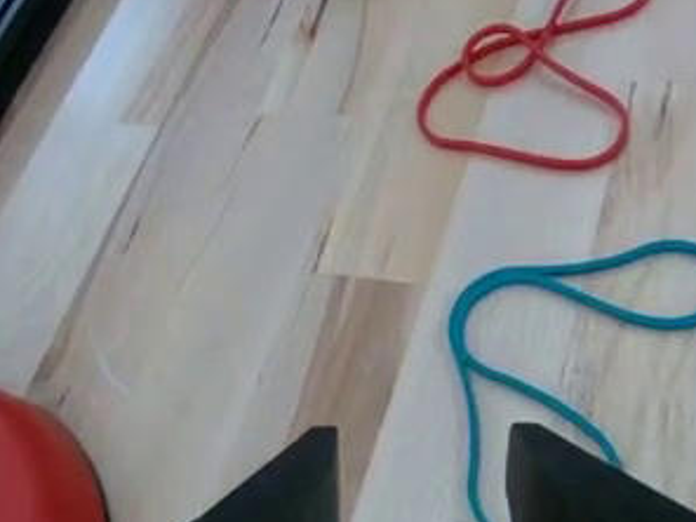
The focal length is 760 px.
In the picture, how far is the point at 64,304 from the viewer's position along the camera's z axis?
27.6cm

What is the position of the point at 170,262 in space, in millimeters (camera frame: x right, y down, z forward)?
(-62, 1, 267)

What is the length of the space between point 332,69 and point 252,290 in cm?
9.4

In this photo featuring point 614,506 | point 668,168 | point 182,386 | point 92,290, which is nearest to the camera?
point 614,506

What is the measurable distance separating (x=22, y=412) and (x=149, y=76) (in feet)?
0.517

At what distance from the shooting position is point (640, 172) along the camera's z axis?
0.717 ft

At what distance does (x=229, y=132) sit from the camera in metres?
0.291

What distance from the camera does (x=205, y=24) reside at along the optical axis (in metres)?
0.333

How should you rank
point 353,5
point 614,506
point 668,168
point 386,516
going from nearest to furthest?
point 614,506 < point 386,516 < point 668,168 < point 353,5

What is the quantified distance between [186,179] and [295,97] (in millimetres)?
50

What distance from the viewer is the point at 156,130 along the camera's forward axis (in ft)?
1.011

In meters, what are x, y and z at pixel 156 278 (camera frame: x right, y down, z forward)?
(-0.066, 0.006, 0.266)

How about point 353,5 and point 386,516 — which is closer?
point 386,516

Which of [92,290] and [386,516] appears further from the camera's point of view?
[92,290]

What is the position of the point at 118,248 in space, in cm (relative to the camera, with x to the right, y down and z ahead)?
(-8.4, -0.4, 28.1)

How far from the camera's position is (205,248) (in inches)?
10.44

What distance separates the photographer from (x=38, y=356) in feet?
0.876

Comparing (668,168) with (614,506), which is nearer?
(614,506)

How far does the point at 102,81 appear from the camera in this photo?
339 mm

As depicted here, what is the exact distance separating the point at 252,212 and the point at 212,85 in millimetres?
72

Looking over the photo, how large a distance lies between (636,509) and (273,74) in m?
0.251

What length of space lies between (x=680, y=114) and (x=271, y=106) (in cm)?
14.2

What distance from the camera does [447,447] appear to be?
0.644 feet
